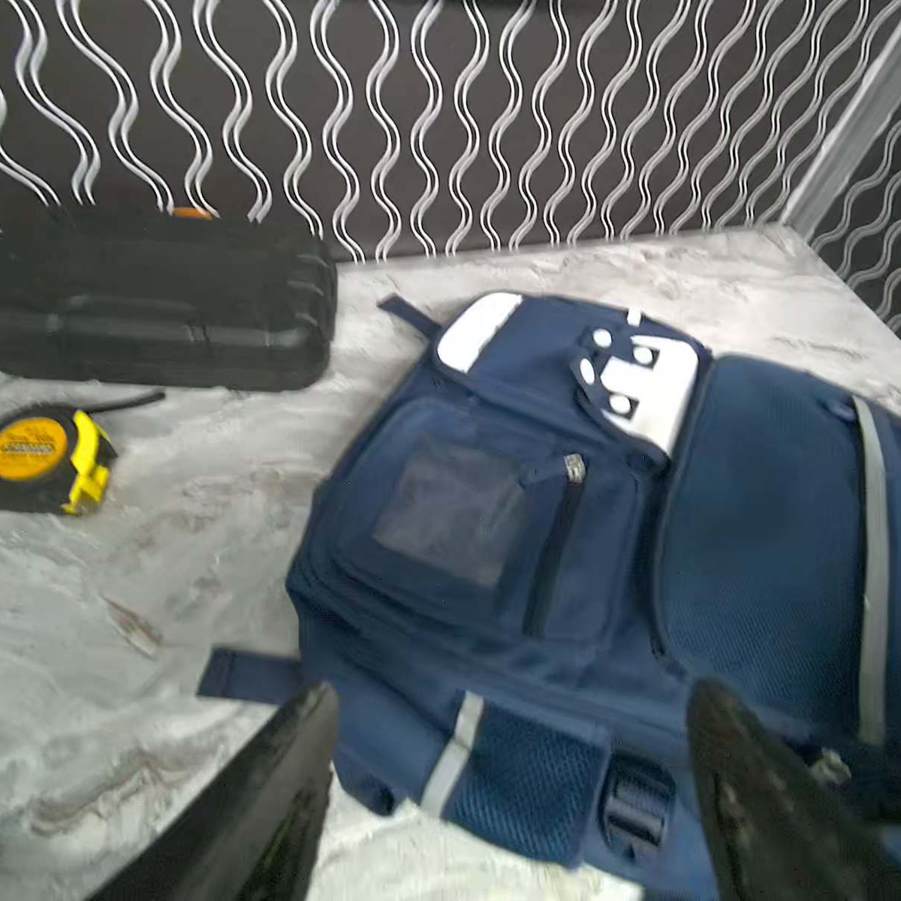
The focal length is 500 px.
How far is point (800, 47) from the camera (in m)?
0.563
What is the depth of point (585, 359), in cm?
38.0
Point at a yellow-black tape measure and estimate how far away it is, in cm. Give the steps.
Location: (43, 458)
Opposite edges: (58, 403), (70, 515)
Size in pixels = √((70 − 58)² + (515 − 403)²) = 113 px
Physical size ≈ 7.4 cm
Distance = focal length × physical size ÷ size in pixels = 500 × 7.4 ÷ 113 = 32.7 cm
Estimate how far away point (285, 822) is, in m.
0.080
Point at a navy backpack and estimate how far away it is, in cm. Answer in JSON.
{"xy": [609, 517], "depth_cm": 31.1}
